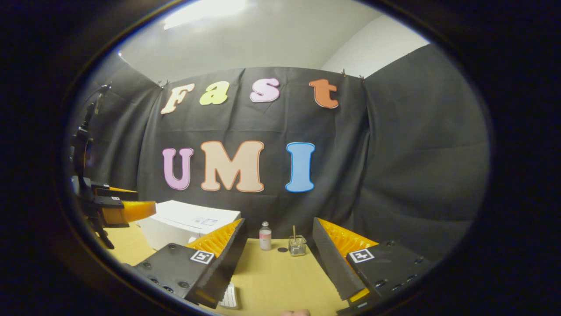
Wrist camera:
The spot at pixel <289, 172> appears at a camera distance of 30 inches.
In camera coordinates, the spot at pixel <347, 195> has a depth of 29 inches.
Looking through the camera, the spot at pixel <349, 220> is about 29 inches away.
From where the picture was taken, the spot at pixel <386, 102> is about 24 inches away.
